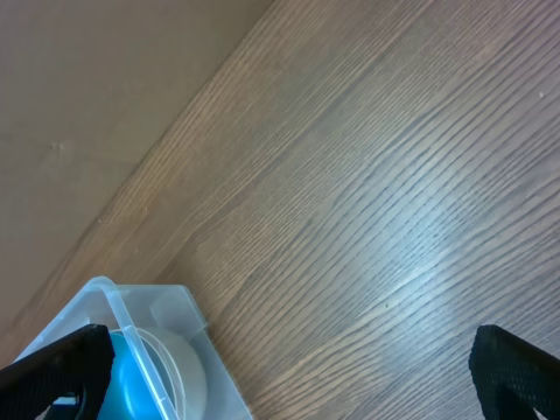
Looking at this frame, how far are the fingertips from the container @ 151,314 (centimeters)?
44.3 centimeters

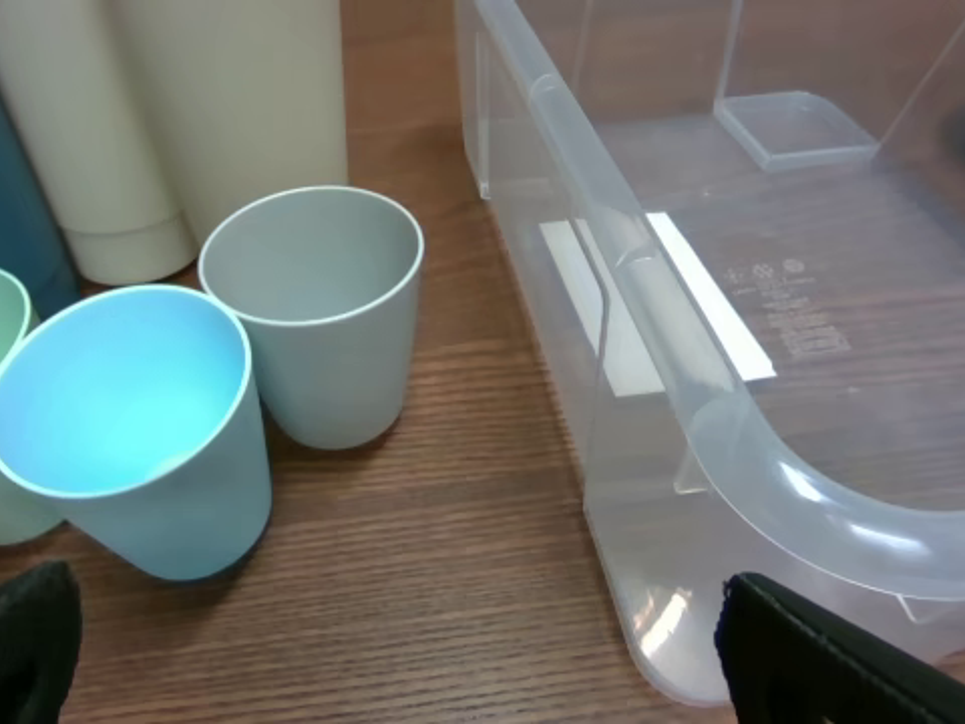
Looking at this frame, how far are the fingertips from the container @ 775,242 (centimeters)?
32.7 centimeters

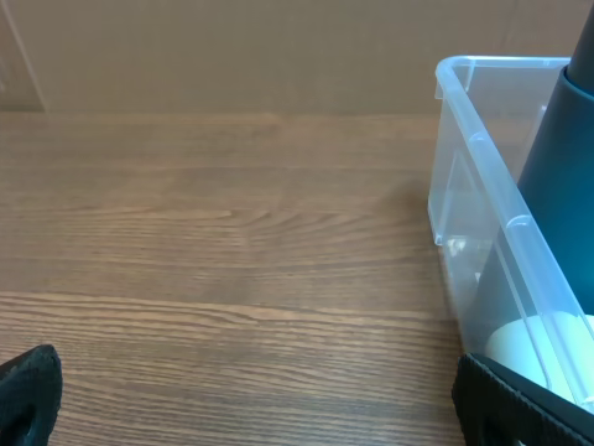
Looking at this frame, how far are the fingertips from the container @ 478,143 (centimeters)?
21.0 centimeters

